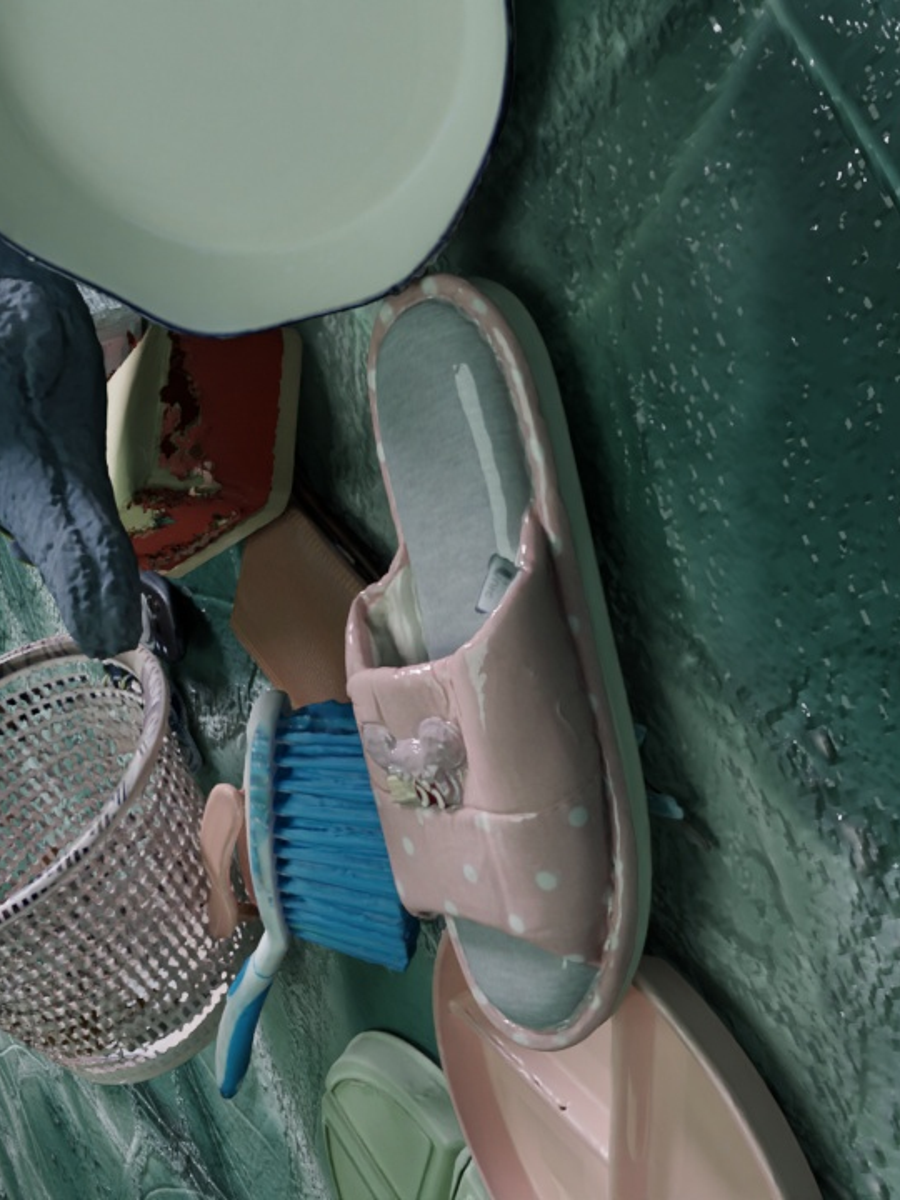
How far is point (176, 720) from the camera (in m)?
0.923
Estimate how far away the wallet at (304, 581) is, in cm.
68.8
